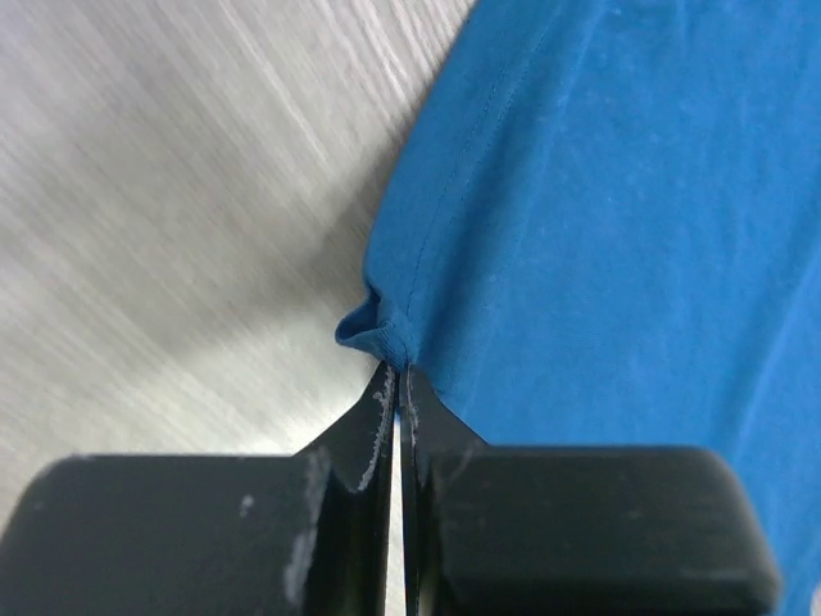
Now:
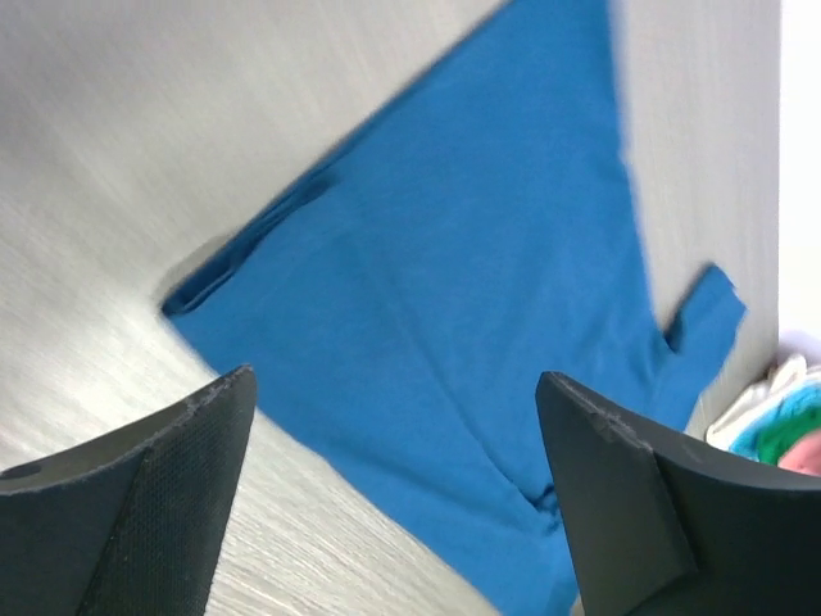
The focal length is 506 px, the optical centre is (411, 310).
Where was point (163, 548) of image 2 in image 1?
on the gripper
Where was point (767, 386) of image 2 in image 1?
out of view
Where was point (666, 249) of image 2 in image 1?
out of view
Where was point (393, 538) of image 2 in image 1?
out of view
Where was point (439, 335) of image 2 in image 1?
hidden
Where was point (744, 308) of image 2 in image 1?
out of view
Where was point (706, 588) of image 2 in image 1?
on the gripper
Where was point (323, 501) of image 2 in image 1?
out of view
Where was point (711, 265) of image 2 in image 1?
out of view
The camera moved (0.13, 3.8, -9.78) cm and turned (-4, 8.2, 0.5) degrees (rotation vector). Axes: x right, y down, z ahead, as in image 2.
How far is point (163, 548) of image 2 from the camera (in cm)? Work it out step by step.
Match in image 1: it moves with the camera, so can't triangulate
Depth ≈ 8.8 cm
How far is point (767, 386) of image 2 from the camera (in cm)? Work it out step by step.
Match in image 1: out of view, so can't triangulate
Depth ≈ 74.9 cm
